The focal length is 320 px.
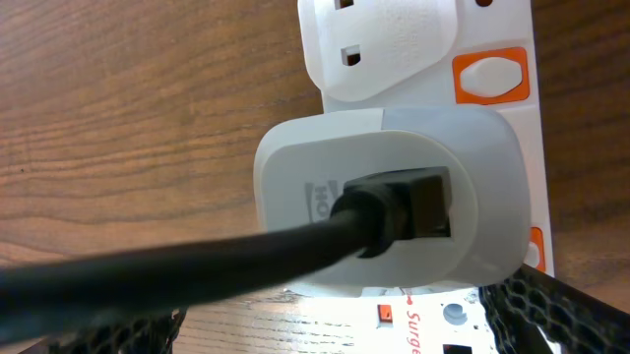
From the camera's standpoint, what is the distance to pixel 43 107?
8.16 inches

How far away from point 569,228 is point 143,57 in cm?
20.9

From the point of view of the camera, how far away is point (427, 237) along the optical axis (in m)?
0.070

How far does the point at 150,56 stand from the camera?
170mm

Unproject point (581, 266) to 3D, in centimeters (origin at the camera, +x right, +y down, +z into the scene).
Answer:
(9.4, 3.2, 11.1)

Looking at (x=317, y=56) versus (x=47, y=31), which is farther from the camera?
(x=47, y=31)

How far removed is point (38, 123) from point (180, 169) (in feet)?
0.403

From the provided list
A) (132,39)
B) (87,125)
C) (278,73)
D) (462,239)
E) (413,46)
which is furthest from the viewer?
(87,125)

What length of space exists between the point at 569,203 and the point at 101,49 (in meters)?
0.237

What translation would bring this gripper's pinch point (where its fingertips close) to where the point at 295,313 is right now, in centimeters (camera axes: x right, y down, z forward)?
(-0.8, 3.2, 5.9)

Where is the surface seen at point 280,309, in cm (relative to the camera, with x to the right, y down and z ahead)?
(-1.6, 6.6, 15.7)

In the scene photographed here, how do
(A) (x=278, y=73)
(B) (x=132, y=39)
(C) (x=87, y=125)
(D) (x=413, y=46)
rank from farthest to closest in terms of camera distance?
(C) (x=87, y=125) > (B) (x=132, y=39) > (A) (x=278, y=73) > (D) (x=413, y=46)

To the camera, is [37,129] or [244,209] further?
[37,129]

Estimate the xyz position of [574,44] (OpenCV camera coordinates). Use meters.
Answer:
(0.087, -0.043, 0.105)

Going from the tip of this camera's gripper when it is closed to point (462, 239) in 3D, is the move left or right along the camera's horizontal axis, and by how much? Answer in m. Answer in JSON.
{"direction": "right", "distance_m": 0.032}

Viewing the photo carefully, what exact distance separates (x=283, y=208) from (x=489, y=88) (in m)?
0.070

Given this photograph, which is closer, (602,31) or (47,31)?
(602,31)

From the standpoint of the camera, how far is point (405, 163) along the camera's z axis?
2.73 inches

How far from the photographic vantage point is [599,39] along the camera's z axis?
0.335 feet

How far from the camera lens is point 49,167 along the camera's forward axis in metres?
0.212

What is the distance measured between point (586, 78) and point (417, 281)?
9.3 centimetres

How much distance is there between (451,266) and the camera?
0.228 feet

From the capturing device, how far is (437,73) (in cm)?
9.5

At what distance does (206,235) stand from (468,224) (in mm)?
138

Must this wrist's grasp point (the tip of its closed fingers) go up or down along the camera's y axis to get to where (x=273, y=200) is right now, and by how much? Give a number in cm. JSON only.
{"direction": "up", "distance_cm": 2.8}

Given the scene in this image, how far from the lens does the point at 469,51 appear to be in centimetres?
9.3

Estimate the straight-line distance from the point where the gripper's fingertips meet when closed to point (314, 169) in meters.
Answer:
0.040
